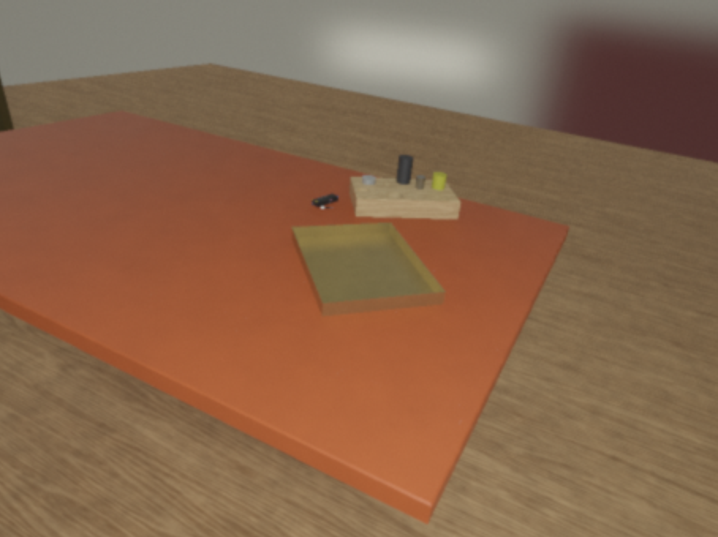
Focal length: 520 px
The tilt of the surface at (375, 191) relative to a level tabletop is 2°.
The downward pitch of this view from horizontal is 29°.
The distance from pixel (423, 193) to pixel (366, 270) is 30.4cm.
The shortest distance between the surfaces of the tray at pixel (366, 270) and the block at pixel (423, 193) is 7.5cm.
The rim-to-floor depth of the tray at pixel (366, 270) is 2.0cm.
